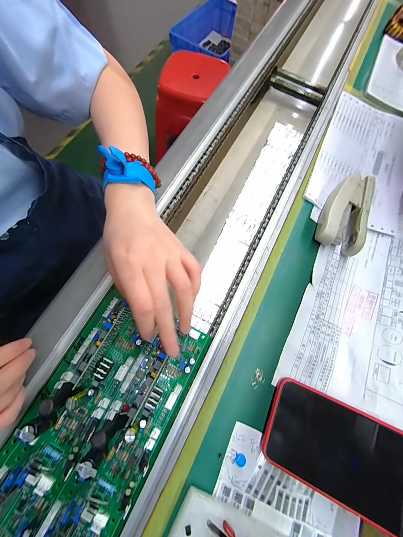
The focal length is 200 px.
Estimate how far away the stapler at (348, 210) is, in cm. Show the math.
Edge pixels: (357, 173), (343, 255)
Actual span ≈ 11.3 cm
Apparent span = sqrt((357 - 343)^2 + (255 - 173)^2) = 83 px
Depth = focal length * actual span / apparent span = 200 * 11.3 / 83 = 27.2 cm
